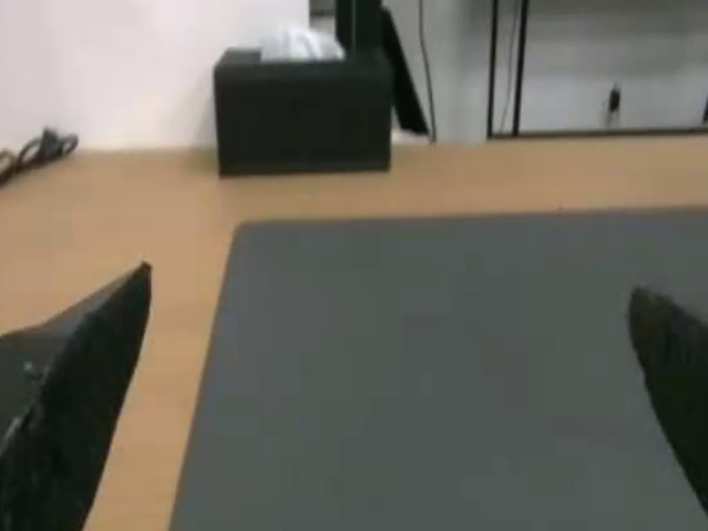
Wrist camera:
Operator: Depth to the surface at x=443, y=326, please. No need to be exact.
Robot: Approx. 17 inches
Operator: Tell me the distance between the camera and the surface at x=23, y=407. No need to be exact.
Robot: Approx. 3 inches
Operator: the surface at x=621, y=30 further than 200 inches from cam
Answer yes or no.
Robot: No
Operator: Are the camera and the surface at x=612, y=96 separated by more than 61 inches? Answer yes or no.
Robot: Yes
